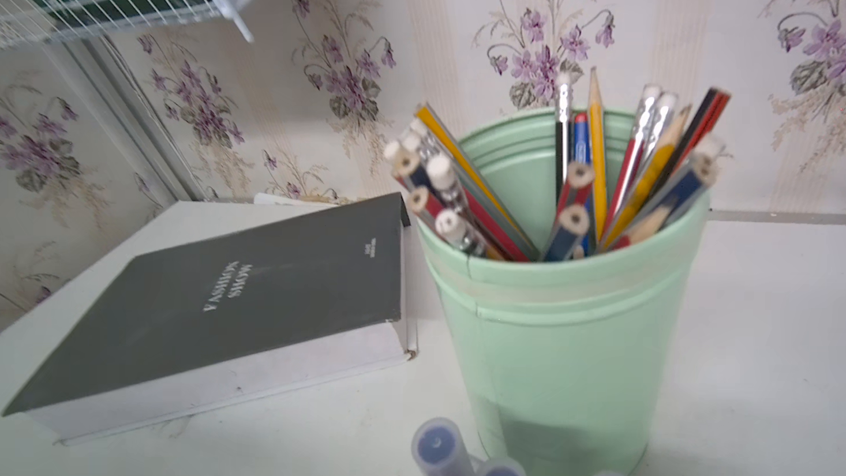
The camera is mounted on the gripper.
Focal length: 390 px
Prompt: Looking at this photo directly, which side of the picture is the mint-green cup on, left or right?
1) left
2) right
Response: 2

Prompt: From the middle of the image, which direction, right or left, should a sideways sweep go so that it reaches the border having never met the grey book?
1) right
2) left
Response: 1

Prompt: With x increasing to the right across the image, is the x-coordinate of the mint-green cup greater than that of the grey book?
1) no
2) yes
Response: 2

Prompt: Pulled directly away from the camera, would the mint-green cup lead the way ahead of the grey book?
1) no
2) yes
Response: 1

